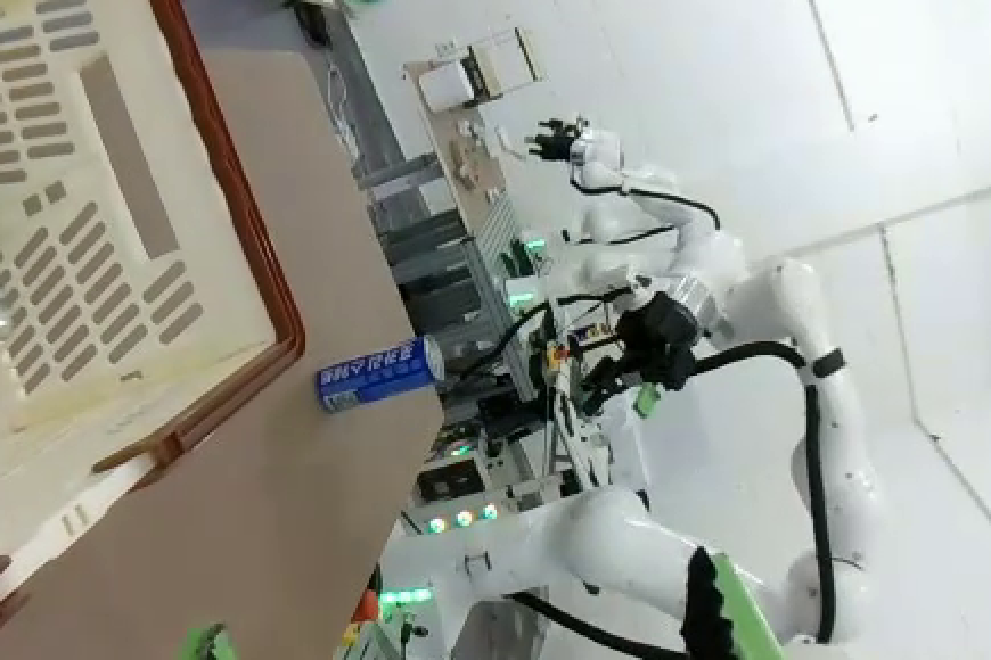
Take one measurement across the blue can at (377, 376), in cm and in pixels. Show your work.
Physical size ≈ 13.5 cm
Edge pixels: (319, 395), (440, 356)
Size in the image = √((440 - 319)² + (395 - 356)²) = 127 px
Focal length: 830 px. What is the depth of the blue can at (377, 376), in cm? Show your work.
Distance = focal length · physical size / size in the image = 830 · 13.5 / 127 = 88.2 cm
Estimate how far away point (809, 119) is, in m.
3.746
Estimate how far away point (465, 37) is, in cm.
412.8
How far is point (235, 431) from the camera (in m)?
0.703
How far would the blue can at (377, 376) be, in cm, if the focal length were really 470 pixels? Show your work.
Distance = focal length · physical size / size in the image = 470 · 13.5 / 127 = 50.0 cm
